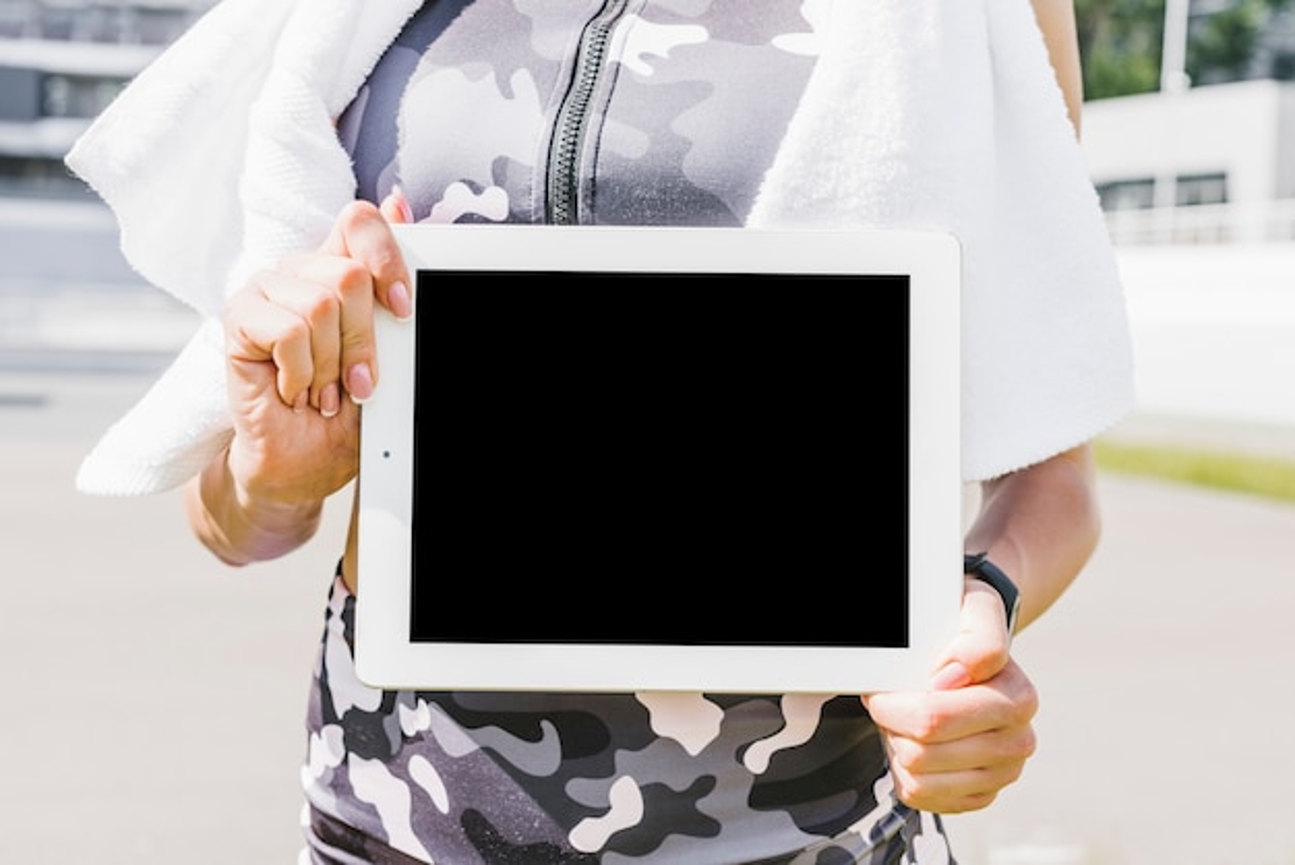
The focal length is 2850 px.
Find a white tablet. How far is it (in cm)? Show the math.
Pixel: (663, 462)
Endpoints: (360, 491), (956, 437)
Size in the image = sqrt((956 - 360)^2 + (491 - 437)^2) = 598 px
Real size: about 24.0 cm
Distance from the camera = focal length * real size / size in the image = 2850 * 24.0 / 598 = 114.4 cm
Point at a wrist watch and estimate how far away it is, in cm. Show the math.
Pixel: (994, 582)
Endpoints: (969, 553), (1018, 615)
Size in the image = sqrt((1018 - 969)^2 + (615 - 553)^2) = 79 px
Real size: about 3.3 cm
Distance from the camera = focal length * real size / size in the image = 2850 * 3.3 / 79 = 119.1 cm
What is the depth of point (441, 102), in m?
1.251
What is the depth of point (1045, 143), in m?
1.223
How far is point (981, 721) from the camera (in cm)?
107.9
